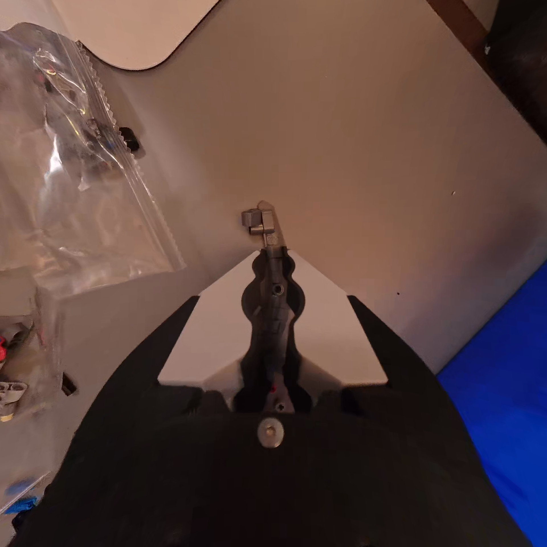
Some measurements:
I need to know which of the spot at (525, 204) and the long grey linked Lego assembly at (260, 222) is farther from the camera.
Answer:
the spot at (525, 204)
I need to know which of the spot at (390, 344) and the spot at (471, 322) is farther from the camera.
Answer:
the spot at (471, 322)
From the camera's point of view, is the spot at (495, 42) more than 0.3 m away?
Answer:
no
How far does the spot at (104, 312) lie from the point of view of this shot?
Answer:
approximately 0.147 m
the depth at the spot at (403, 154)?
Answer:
approximately 0.162 m
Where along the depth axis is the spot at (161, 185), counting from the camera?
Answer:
approximately 0.145 m
